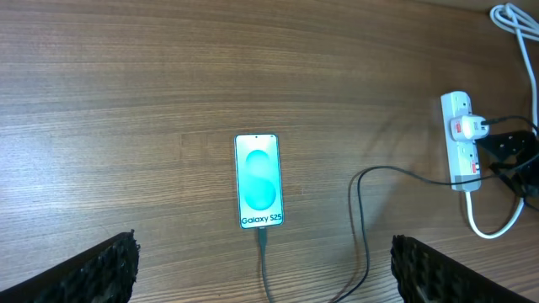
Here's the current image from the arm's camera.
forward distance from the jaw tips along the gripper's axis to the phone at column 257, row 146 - 12.8 inches
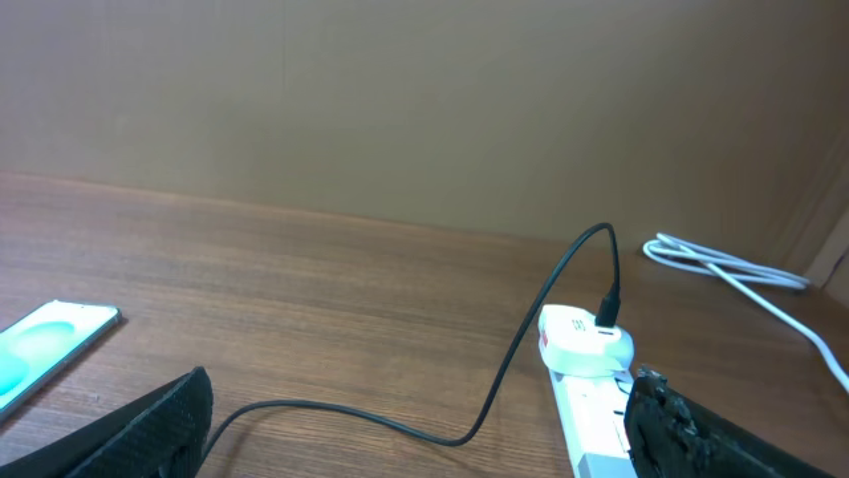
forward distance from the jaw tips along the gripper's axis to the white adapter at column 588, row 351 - 7.7 inches
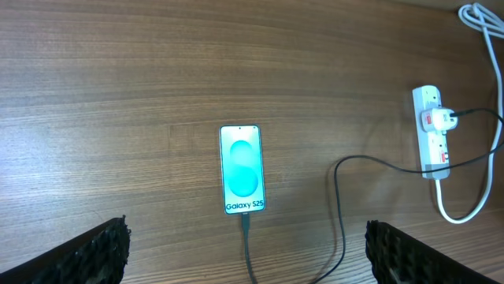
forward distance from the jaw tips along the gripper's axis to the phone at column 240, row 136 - 12.8 inches
